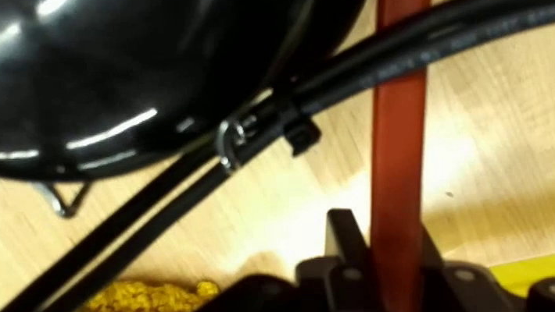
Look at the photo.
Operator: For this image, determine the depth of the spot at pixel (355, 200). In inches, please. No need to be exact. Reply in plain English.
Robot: The spot at pixel (355, 200) is at a depth of 12 in.
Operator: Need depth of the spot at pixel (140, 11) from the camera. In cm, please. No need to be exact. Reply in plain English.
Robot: The spot at pixel (140, 11) has a depth from the camera of 9 cm.
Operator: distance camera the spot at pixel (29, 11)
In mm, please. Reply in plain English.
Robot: Measured from the camera, the spot at pixel (29, 11) is 90 mm away.
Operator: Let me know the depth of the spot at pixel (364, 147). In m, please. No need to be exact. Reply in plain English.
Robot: The z-distance from the camera to the spot at pixel (364, 147) is 0.30 m.
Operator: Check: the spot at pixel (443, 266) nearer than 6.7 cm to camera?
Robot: no
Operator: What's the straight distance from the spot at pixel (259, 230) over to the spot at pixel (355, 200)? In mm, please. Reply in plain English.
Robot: Taking depth into account, the spot at pixel (259, 230) and the spot at pixel (355, 200) are 56 mm apart.
